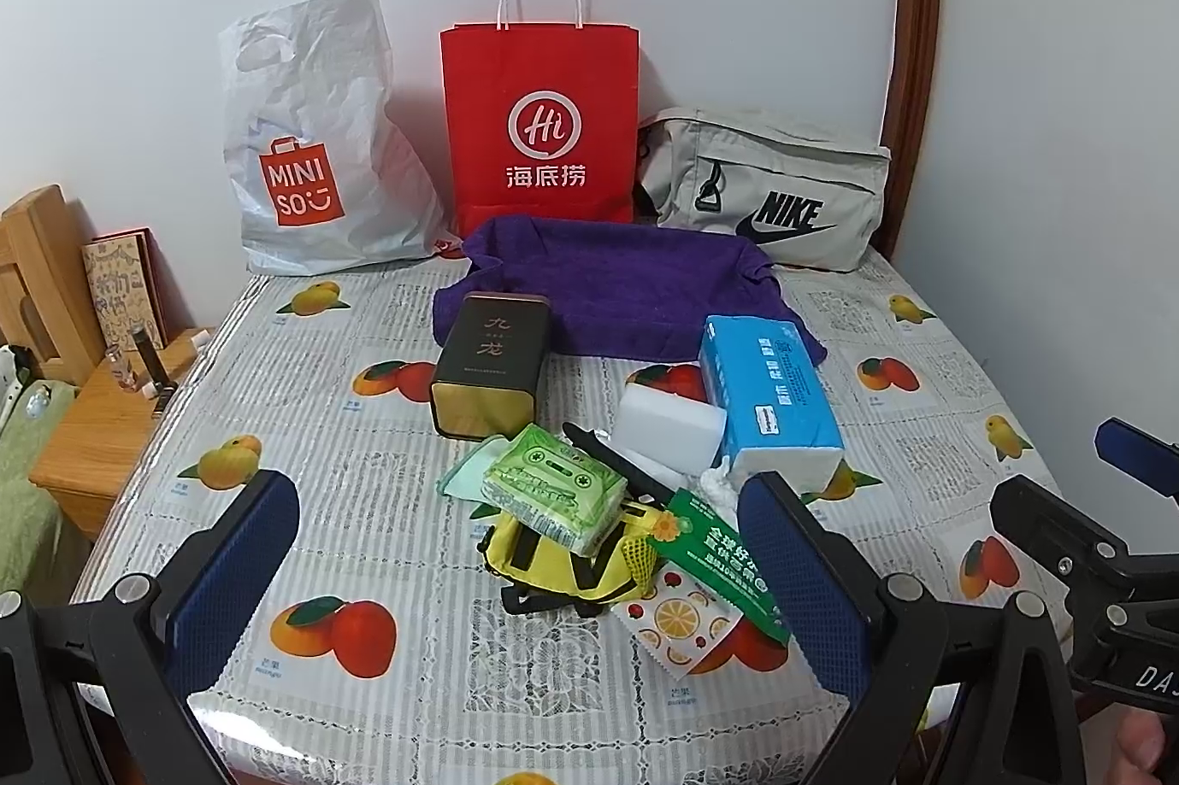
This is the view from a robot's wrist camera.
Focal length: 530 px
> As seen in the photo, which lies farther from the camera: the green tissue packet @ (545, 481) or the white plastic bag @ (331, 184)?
The white plastic bag
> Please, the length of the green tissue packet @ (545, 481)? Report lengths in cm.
Approx. 8.0 cm
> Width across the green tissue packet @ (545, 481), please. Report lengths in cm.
Approx. 5.5 cm
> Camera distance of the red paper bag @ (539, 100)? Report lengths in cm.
Approx. 57.3 cm
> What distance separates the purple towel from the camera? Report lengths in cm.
Approx. 57.8 cm
